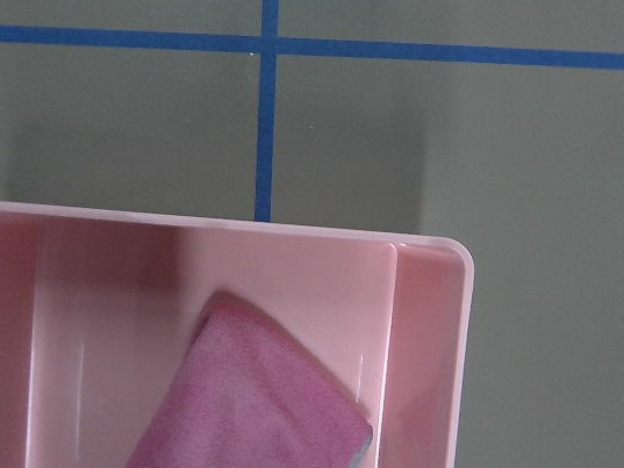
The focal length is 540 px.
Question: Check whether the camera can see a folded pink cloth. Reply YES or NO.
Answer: YES

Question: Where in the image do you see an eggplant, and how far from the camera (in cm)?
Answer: This image doesn't seem to have an eggplant in it.

